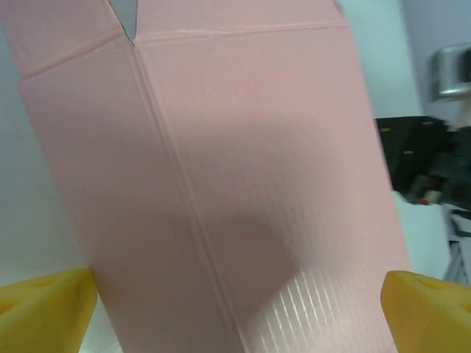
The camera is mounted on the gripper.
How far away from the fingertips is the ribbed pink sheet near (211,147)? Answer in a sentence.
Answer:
The ribbed pink sheet near (211,147) is located 4.5 cm from the end effector's fingertips.
